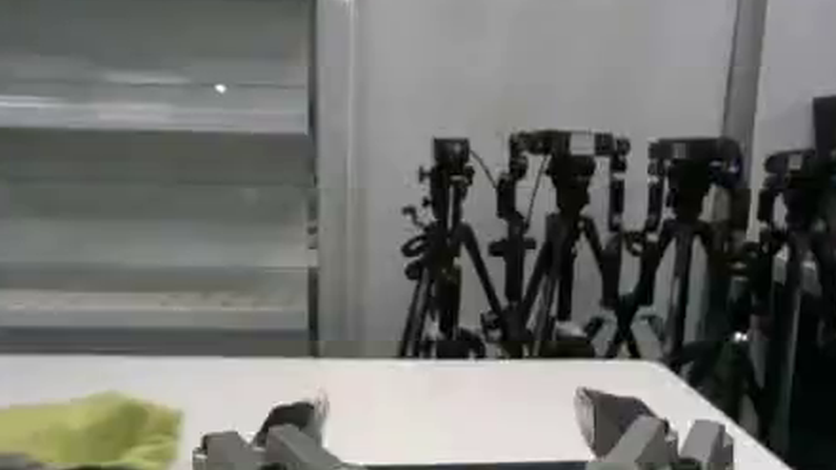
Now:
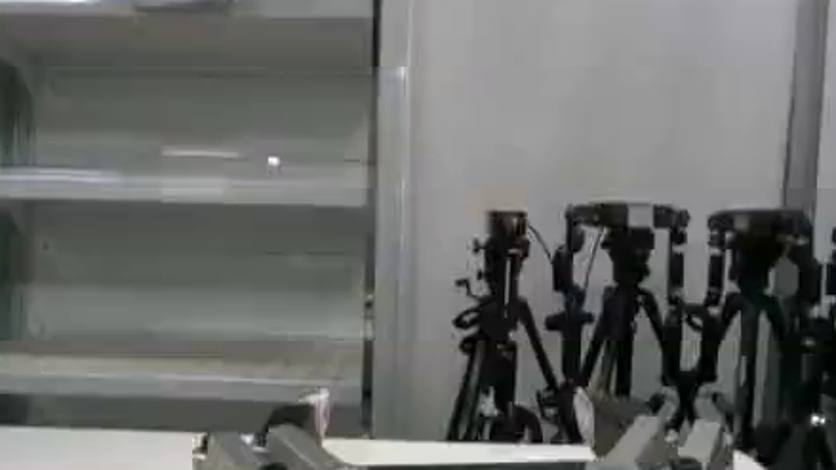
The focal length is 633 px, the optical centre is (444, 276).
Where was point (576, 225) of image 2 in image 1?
[519, 152]
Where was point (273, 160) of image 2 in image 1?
[219, 88]
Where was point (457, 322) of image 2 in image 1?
[404, 250]
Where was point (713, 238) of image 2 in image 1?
[652, 166]
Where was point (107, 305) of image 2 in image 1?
[47, 236]
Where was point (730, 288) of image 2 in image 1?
[667, 215]
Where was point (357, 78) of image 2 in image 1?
[295, 1]
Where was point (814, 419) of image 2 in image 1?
[737, 336]
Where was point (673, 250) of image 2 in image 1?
[613, 177]
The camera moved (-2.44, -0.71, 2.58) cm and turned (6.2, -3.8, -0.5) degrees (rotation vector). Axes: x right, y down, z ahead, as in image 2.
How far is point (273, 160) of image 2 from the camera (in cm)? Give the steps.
Same point in image 1: (219, 88)
Lens distortion: small
Without the rotation = (219, 88) rotated by (-6.2, 3.8, 0.5) degrees = (272, 162)
Shift in y = 162 - 160 = 2 px, too small to triangulate
Estimated depth: about 156.5 cm
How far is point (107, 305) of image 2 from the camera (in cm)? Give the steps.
Same point in image 1: (47, 236)
Lens distortion: small
Without the rotation = (47, 236) rotated by (-6.2, 3.8, 0.5) degrees = (104, 302)
Shift in x = 104 - 107 = -3 px, too small to triangulate
Estimated depth: about 154.0 cm
